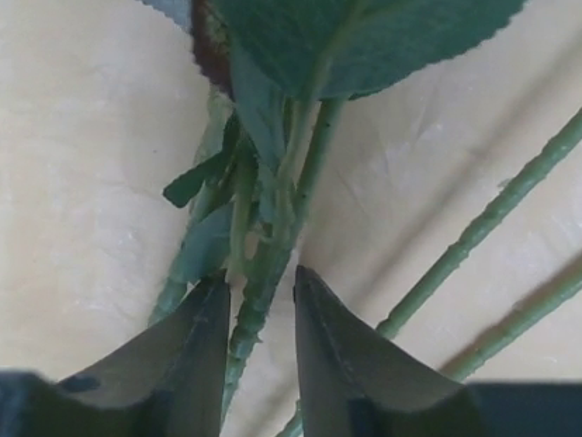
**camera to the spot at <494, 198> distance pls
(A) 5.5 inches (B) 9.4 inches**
(A)

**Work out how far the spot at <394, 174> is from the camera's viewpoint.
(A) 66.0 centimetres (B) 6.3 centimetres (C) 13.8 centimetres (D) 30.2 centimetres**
(C)

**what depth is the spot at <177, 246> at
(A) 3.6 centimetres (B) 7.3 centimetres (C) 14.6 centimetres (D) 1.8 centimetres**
(C)

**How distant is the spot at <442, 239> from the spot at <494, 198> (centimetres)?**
1.6 centimetres.

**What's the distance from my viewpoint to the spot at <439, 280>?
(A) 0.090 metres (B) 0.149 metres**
(B)

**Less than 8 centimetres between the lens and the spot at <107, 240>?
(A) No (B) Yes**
(A)

